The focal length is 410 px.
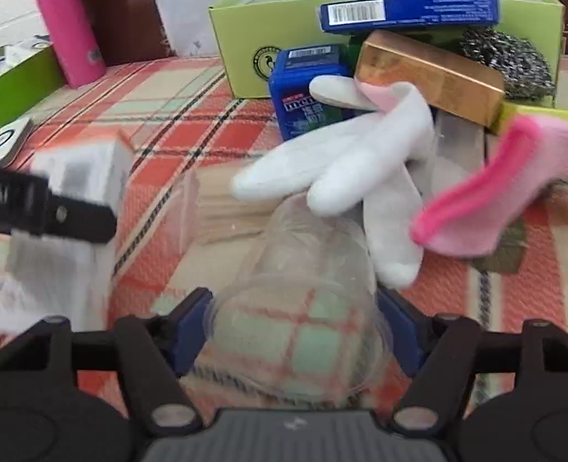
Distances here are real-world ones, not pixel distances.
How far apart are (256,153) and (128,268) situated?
0.411 feet

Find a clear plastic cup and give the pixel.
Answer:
(299, 270)

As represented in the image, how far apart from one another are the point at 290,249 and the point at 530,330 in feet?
0.286

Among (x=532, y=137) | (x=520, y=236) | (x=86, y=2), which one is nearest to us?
(x=532, y=137)

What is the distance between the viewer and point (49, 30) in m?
0.475

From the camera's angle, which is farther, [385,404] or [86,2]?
[86,2]

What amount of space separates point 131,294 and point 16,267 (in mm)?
67

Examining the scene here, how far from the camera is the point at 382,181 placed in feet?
0.512

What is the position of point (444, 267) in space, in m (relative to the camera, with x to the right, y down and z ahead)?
(0.080, 0.019, 0.196)

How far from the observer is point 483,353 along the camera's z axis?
8.2 cm

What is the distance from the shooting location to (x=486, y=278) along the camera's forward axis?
18.5 centimetres

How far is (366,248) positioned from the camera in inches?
5.96

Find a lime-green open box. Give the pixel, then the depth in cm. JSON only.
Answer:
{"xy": [249, 36], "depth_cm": 31.0}

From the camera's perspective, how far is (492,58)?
22.1 cm

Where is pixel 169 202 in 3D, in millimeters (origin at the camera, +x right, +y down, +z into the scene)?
(-79, -19, 276)

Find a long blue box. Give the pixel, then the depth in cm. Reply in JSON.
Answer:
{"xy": [405, 11], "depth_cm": 20.8}

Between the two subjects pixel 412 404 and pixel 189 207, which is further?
pixel 189 207

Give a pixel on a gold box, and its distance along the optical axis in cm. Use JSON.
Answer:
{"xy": [432, 86], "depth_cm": 20.1}

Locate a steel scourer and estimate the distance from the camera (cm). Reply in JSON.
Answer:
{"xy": [510, 64], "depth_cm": 21.8}

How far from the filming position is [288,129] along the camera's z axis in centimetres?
28.8

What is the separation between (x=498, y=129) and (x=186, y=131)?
0.248 meters

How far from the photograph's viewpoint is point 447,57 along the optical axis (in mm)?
205
